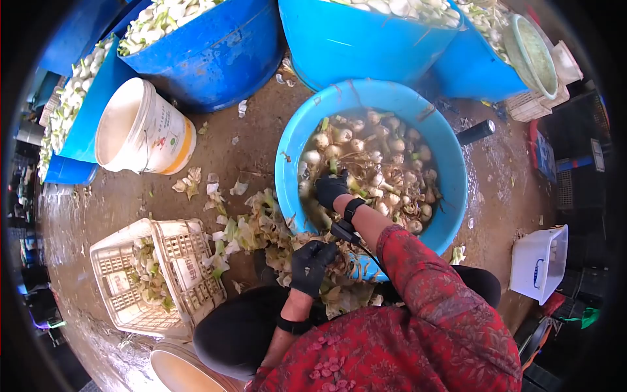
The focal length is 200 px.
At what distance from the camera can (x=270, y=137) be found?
67.3 cm

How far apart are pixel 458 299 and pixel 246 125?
0.78m

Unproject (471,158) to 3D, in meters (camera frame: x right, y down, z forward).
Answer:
(0.674, -0.196, 0.647)

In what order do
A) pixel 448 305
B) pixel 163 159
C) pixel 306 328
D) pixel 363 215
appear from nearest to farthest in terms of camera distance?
pixel 448 305, pixel 306 328, pixel 363 215, pixel 163 159

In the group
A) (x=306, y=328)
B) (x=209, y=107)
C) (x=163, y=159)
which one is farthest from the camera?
(x=209, y=107)

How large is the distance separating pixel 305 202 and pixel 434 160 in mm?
440

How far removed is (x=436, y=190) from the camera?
21.89 inches

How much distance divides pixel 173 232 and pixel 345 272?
496mm

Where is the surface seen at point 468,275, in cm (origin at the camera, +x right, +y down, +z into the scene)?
(30.6, 14.1, 29.1)

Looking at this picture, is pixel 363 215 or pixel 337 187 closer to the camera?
pixel 363 215

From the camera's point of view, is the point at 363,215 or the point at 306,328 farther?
the point at 363,215

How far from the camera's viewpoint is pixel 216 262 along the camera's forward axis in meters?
0.64

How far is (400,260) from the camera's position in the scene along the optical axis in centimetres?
29.5

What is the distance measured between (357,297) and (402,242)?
366mm

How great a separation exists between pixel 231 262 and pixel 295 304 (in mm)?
468

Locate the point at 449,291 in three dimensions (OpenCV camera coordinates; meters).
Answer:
(0.169, 0.108, 0.191)

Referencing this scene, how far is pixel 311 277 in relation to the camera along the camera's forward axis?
306 mm

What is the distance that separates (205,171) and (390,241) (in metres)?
0.67

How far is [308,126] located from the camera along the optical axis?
544 millimetres

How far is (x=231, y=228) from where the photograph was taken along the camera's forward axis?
25.70 inches

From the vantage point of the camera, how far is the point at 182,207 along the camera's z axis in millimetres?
674

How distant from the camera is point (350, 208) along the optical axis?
0.43 meters

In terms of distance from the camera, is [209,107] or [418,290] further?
[209,107]
